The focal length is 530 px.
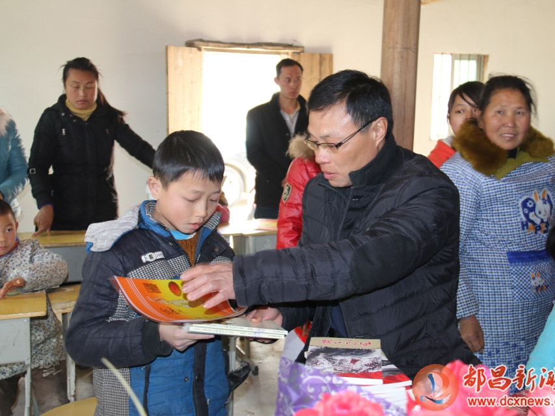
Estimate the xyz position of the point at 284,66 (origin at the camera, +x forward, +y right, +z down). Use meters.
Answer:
(4.88, 0.06, -1.29)

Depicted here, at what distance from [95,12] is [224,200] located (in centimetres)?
333

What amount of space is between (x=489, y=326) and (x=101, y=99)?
10.4 ft

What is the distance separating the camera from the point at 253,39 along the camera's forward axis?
23.9 feet

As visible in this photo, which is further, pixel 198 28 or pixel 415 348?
pixel 198 28

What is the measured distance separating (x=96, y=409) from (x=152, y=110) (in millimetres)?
5646

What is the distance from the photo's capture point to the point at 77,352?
148 centimetres

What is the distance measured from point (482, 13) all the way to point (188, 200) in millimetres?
8597

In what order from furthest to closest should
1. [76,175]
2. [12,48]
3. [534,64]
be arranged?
1. [534,64]
2. [12,48]
3. [76,175]

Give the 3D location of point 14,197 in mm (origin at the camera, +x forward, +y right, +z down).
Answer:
(3917, -1923, -74)

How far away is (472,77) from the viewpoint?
9.12 metres

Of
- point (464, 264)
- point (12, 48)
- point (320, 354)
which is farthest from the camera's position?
point (12, 48)

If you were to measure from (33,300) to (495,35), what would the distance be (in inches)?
336

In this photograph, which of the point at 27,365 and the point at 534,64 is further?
the point at 534,64

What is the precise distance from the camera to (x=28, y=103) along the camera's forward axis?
20.4 ft

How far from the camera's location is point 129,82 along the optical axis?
670 cm

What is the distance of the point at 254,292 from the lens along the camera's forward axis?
3.89 feet

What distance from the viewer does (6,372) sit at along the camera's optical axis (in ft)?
9.13

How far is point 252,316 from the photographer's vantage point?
1490 mm

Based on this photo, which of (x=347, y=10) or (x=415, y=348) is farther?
(x=347, y=10)

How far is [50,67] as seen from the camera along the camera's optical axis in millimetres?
6237

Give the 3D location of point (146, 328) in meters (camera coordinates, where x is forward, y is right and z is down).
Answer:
(1.44, -0.35, 0.33)

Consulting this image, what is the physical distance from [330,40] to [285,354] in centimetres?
717
